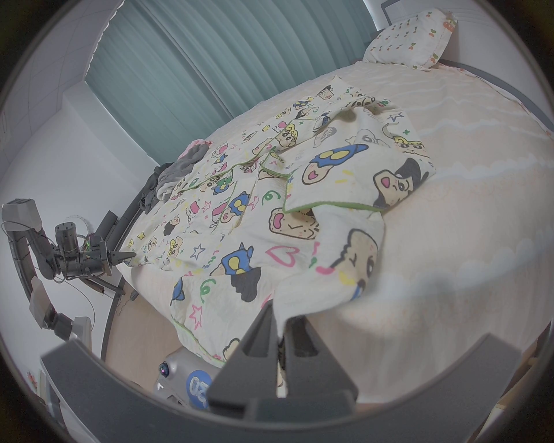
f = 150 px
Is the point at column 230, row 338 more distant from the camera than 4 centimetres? Yep
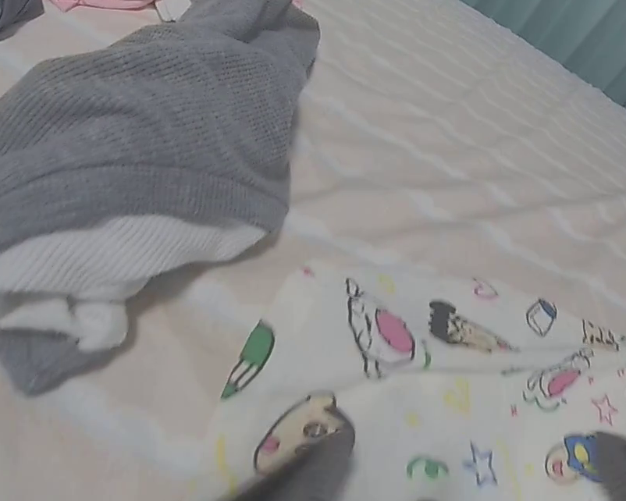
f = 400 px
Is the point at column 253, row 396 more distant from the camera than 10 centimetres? Yep
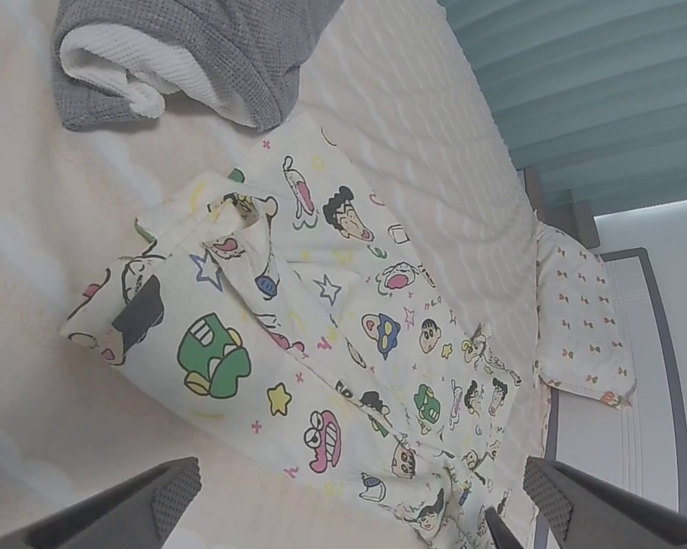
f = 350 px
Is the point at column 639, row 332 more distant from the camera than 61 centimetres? Yep
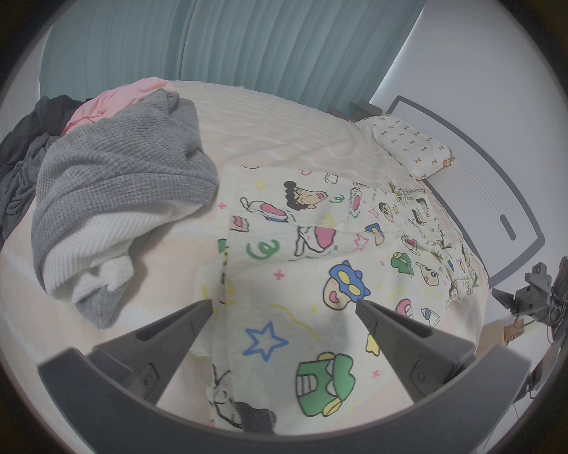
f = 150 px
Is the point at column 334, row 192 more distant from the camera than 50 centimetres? Nope
